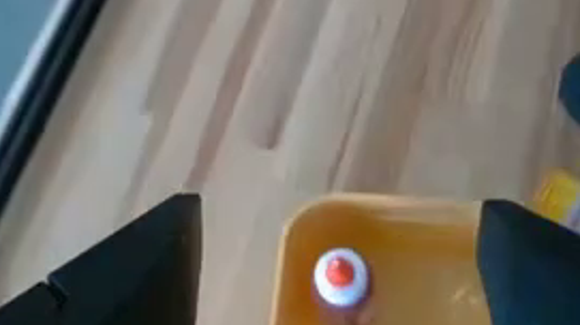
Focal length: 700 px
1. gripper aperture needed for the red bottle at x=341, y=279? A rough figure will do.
Approx. 3 cm.
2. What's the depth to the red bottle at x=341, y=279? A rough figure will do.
Approx. 36 cm.
